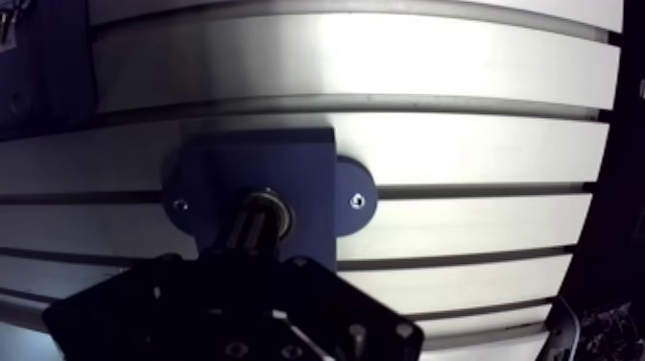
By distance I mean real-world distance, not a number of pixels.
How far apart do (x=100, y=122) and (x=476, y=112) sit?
0.214 m

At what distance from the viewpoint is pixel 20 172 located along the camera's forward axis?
19.5cm

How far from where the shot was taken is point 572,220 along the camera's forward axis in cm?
20.9

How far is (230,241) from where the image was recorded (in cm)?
14.6

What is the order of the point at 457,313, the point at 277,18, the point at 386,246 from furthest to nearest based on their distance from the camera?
1. the point at 457,313
2. the point at 386,246
3. the point at 277,18

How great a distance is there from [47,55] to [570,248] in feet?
1.160

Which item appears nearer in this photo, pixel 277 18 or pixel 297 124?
pixel 277 18

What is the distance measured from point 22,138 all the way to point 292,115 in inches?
7.24

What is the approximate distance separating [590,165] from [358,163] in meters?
0.157

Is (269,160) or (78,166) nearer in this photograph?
(269,160)

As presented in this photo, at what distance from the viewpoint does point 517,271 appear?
22.8 cm

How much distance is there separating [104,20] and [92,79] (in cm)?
3.3

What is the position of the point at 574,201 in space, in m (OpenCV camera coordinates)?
(0.171, 0.007, 0.203)

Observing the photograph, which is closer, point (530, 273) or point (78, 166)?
point (78, 166)

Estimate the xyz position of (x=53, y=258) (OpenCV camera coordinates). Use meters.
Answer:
(-0.209, 0.054, 0.231)

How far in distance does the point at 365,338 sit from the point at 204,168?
0.115m

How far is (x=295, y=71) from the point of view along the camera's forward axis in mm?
172

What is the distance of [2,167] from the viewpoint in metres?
0.194

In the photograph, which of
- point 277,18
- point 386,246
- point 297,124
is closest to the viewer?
point 277,18

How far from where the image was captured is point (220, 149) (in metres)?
0.169

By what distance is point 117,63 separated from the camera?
0.168 metres

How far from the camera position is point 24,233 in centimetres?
21.9

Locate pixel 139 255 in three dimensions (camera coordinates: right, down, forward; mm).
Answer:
(-120, 44, 223)
